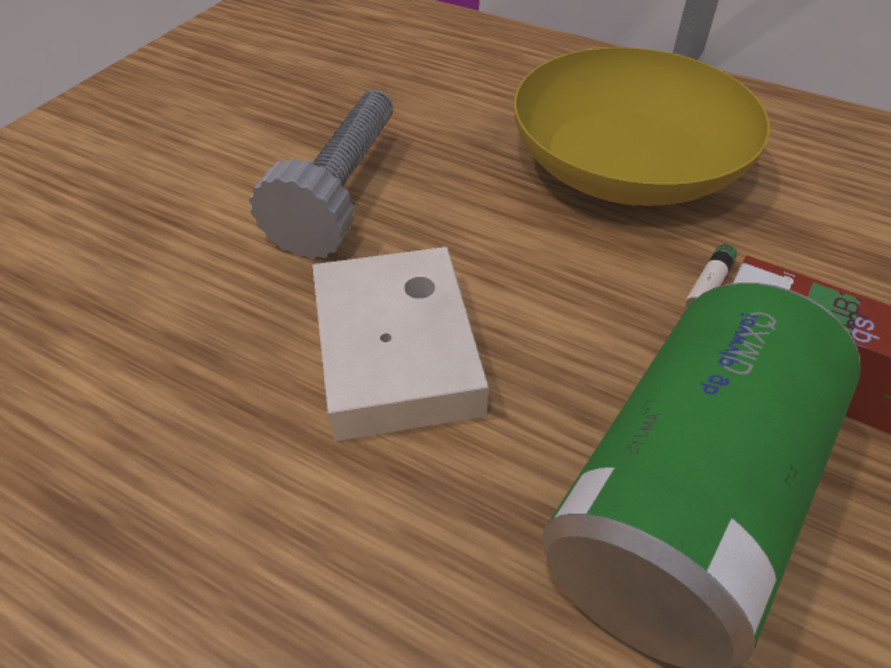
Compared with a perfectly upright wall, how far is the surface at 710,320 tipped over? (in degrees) around 51°
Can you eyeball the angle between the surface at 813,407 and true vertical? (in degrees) around 53°
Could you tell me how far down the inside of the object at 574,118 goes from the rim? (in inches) around 1.2 inches
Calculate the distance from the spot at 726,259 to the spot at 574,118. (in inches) around 5.6 inches
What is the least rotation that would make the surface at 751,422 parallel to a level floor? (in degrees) around 10°
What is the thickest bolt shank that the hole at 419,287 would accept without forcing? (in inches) around 0.5 inches
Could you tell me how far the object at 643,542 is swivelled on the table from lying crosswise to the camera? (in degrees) around 55°
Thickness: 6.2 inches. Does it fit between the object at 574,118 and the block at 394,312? no
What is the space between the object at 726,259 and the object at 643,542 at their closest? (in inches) around 1.4 inches
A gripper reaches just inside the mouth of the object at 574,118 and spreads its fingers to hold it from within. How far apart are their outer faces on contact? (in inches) around 5.3 inches
